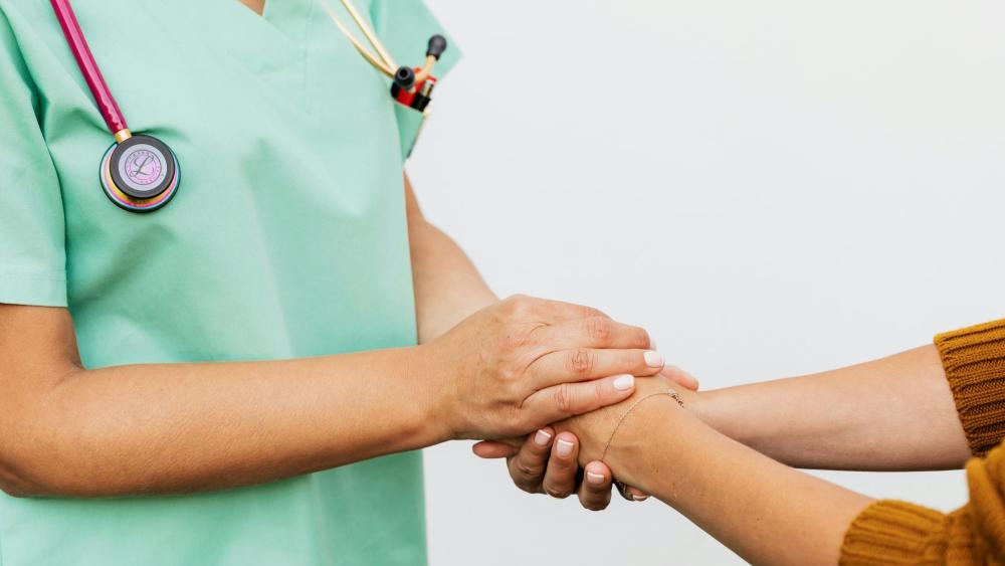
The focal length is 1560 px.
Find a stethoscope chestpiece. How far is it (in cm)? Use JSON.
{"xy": [140, 173], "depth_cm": 88.4}
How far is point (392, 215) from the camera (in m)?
1.04
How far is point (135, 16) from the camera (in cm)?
93.0
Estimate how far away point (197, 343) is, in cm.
94.2
